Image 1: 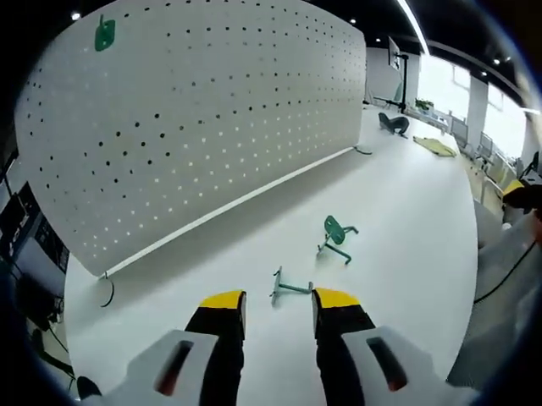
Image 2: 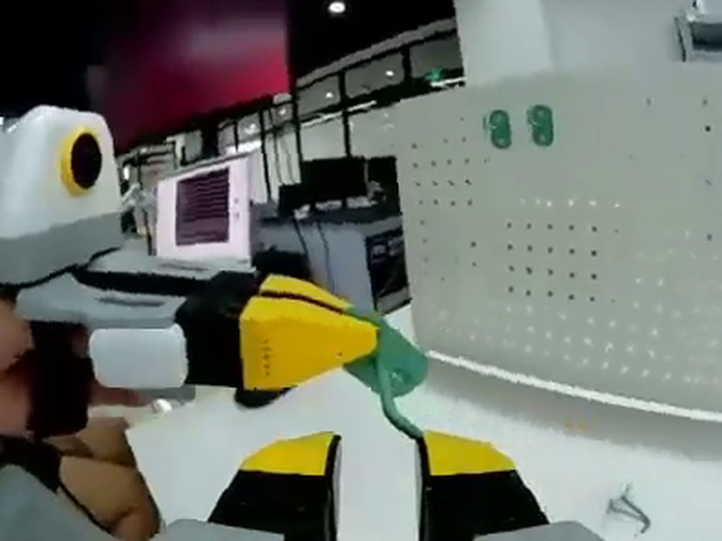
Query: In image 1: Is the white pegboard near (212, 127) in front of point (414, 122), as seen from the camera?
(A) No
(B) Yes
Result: (B) Yes
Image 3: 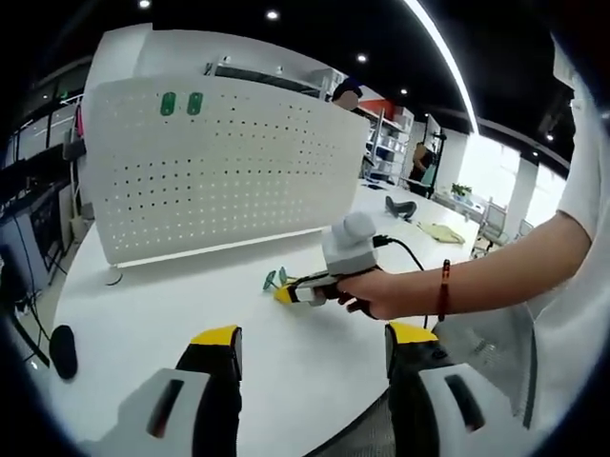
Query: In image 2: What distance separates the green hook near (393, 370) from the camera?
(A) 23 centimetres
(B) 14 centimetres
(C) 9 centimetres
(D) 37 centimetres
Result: (B) 14 centimetres
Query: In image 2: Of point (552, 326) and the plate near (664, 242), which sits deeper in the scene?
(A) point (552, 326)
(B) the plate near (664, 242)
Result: (A) point (552, 326)
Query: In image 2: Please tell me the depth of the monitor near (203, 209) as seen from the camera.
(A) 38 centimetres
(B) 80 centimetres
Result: (B) 80 centimetres
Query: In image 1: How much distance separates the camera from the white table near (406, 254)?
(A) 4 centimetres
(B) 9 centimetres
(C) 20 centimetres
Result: (C) 20 centimetres
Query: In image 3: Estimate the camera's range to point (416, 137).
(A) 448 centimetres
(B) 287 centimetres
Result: (A) 448 centimetres
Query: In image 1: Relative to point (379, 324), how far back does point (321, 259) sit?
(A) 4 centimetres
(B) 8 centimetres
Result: (B) 8 centimetres
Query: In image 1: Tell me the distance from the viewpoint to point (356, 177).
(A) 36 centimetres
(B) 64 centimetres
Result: (A) 36 centimetres
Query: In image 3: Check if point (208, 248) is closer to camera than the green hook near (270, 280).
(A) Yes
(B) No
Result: (B) No
